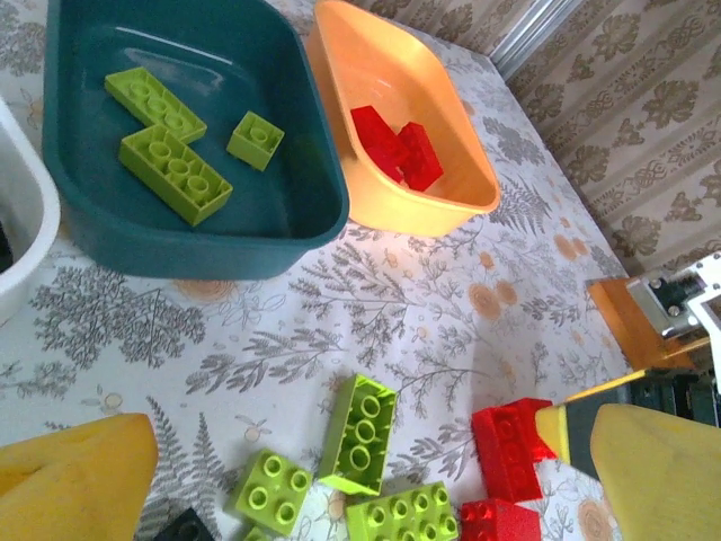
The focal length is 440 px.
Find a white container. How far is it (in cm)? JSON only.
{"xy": [28, 194], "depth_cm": 19.4}
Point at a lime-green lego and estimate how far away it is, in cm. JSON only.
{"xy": [163, 162], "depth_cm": 27.7}
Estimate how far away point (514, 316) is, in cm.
43.4
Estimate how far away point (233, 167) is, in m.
0.331
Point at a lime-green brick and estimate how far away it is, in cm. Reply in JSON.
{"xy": [362, 419], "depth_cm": 26.3}
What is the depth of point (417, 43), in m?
0.479
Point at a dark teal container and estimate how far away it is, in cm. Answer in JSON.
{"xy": [229, 56], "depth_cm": 37.6}
